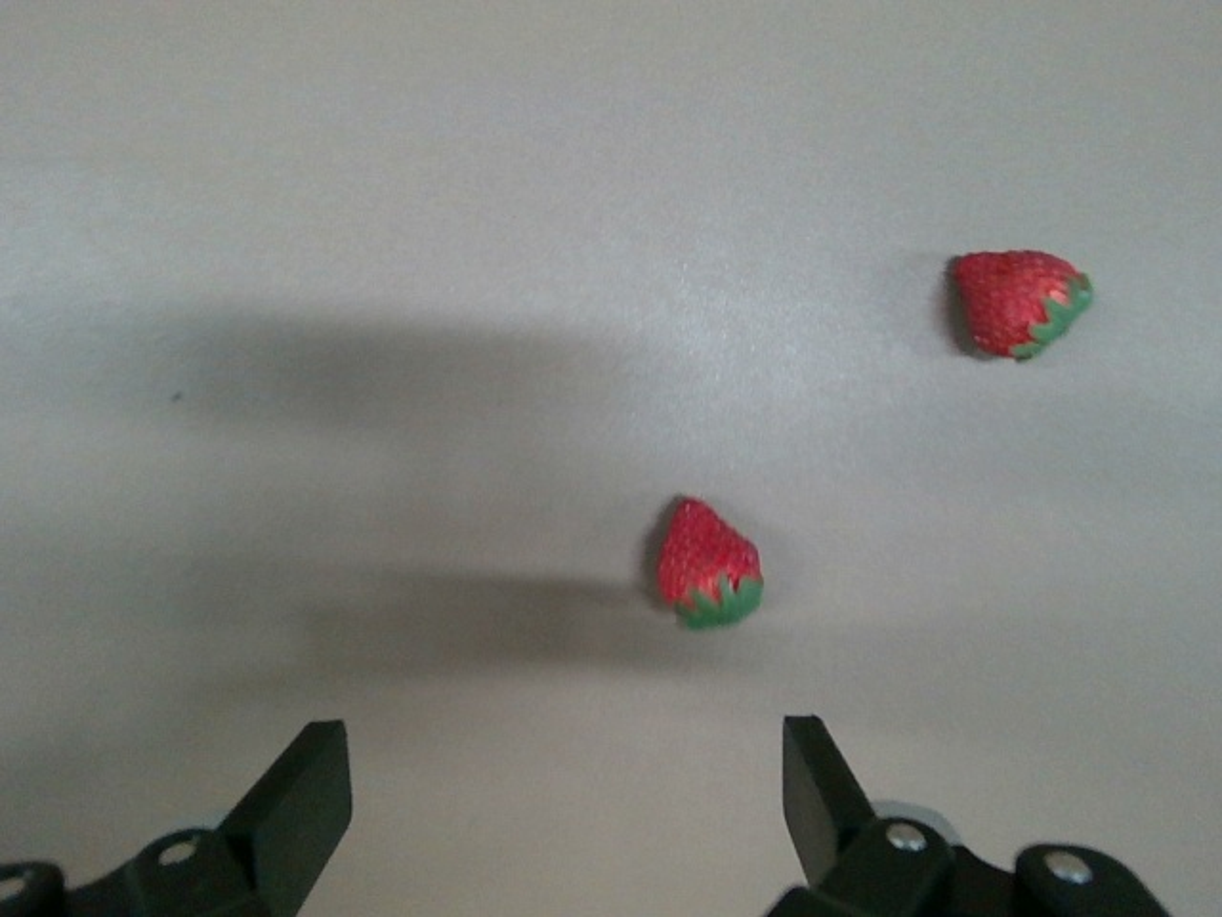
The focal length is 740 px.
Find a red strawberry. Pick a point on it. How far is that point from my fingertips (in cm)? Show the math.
Where the fingertips would meet: at (567, 730), depth ≈ 16.4 cm
Red strawberry: at (1024, 297), depth ≈ 20.2 cm
Ahead = object depth - fingertip depth = 20.2 - 16.4 = 3.8 cm
Right of the fingertips ≈ 12.4 cm
Down from the fingertips ≈ -10.5 cm
Distance = sqrt(ahead^2 + right^2 + down^2) = sqrt(3.8^2 + 12.4^2 + (-10.5)^2) = 16.7 cm
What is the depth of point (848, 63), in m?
0.215
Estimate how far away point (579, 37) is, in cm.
21.0
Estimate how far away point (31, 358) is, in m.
0.215
